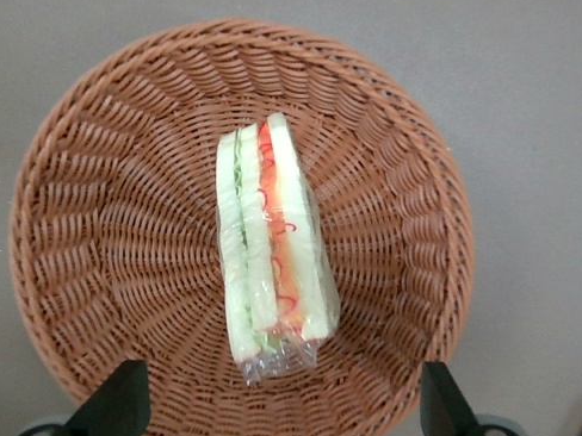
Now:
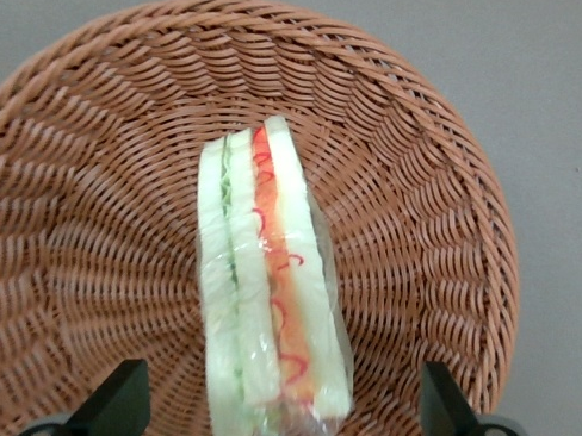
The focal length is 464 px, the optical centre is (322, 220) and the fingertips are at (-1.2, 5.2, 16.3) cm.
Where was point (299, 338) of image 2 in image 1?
[291, 283]
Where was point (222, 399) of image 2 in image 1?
[236, 326]
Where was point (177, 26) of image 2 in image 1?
[195, 46]
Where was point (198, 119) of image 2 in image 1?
[215, 116]
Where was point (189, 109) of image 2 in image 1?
[207, 107]
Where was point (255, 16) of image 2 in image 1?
[257, 35]
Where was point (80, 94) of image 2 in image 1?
[121, 101]
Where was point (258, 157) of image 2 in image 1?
[262, 147]
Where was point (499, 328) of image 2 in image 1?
[457, 280]
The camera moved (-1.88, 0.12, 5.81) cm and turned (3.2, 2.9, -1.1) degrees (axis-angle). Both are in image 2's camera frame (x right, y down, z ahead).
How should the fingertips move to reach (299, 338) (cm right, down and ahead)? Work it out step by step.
Match in image 1: (291, 283)
Lens distortion: small
Without the rotation = (291, 283) rotated by (-3.2, -2.9, 1.1) degrees = (265, 309)
Shift in x = 265 - 299 = -34 px
Pixels from centre = 265 - 322 = -57 px
Depth = (focal length * move right - pixels from centre * move ahead) / shift = (464 * (-1.88) - (-57) * 5.81) / (-34) = (-872.32 - (-331.17)) / (-34) = -541.15 / (-34) = 15.9 cm
Right of the camera = (x - centre x) * depth / focal length = (299 - 322) * 15.9 / 464 = -0.8 cm
Down from the camera = (y - centre y) * depth / focal length = (338 - 220) * 15.9 / 464 = 4.0 cm
Offset = (right, down, depth) - fingertips = (-0.8, 4.0, 15.9) - (-1.2, 5.2, 16.3) = (0.4, -1.2, -0.4) cm
Between the fingers? maybe
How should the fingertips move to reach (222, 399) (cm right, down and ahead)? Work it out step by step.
Match in image 1: (236, 326)
Lens distortion: small
Without the rotation = (236, 326) rotated by (-3.2, -2.9, 1.1) degrees = (208, 353)
Shift in y = 353 - 399 = -46 px
Pixels from centre = 353 - 220 = 133 px
Depth = (focal length * move down - pixels from centre * move ahead) / shift = (464 * 0.12 - 133 * 5.81) / (-46) = (55.68 - 772.73) / (-46) = -717.05 / (-46) = 15.6 cm
Right of the camera = (x - centre x) * depth / focal length = (222 - 322) * 15.6 / 464 = -3.4 cm
Down from the camera = (y - centre y) * depth / focal length = (399 - 220) * 15.6 / 464 = 6.0 cm
Offset = (right, down, depth) - fingertips = (-3.4, 6.0, 15.6) - (-1.2, 5.2, 16.3) = (-2.2, 0.8, -0.7) cm
Between the fingers? maybe
